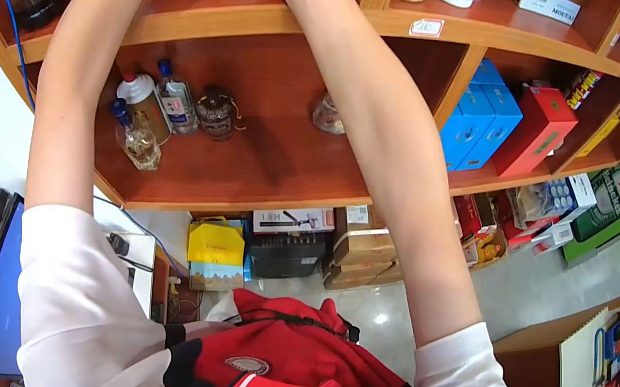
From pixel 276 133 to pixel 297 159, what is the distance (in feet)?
0.325

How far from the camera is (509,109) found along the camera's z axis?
59.2 centimetres

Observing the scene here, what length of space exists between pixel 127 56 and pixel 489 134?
88.0 centimetres

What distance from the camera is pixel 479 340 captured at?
0.612 ft

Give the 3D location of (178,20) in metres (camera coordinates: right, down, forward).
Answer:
(-0.133, -0.175, 0.261)

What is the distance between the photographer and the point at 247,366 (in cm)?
27.3

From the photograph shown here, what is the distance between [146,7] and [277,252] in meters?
1.029

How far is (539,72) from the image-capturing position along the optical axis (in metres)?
0.707

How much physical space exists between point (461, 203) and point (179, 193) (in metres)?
1.166

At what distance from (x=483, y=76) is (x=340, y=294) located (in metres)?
1.338

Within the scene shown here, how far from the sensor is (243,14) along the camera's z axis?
0.272 metres

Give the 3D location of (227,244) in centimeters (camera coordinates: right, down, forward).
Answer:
(-34.8, 22.7, 130.2)

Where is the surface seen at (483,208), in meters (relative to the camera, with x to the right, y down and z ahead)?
(0.762, 0.094, 1.207)

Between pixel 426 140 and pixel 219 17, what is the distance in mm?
232

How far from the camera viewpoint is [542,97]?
0.595m

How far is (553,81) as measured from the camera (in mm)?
736

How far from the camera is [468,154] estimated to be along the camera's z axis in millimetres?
736

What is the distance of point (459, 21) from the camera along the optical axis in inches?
11.74
